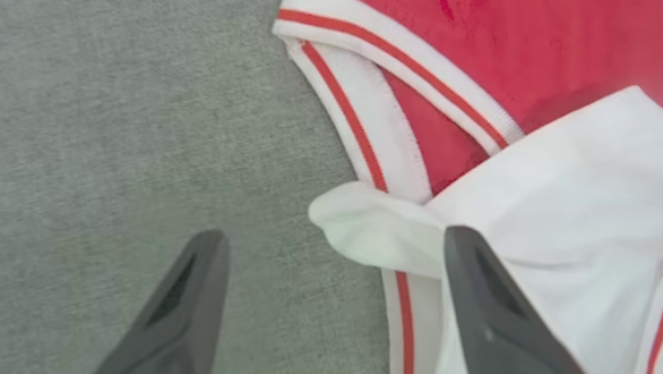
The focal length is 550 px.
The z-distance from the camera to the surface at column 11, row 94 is 19.9 cm.
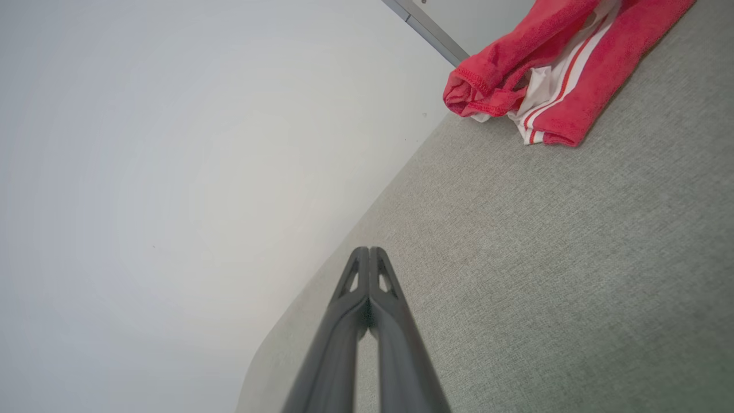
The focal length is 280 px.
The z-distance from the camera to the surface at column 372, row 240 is 38.0 cm.
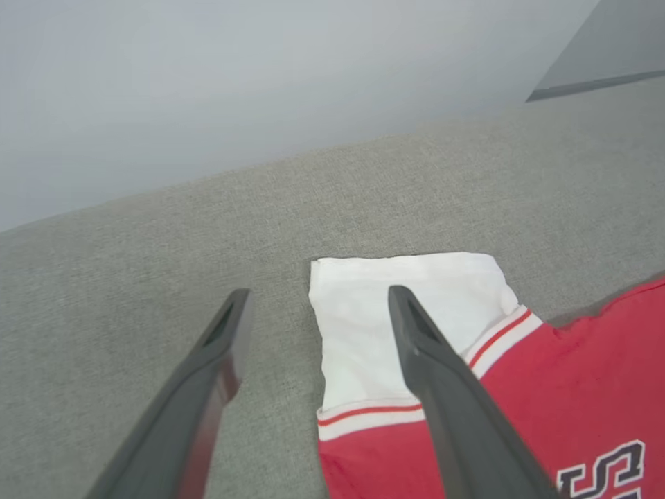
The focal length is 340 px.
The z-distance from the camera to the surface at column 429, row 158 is 32.1 cm.
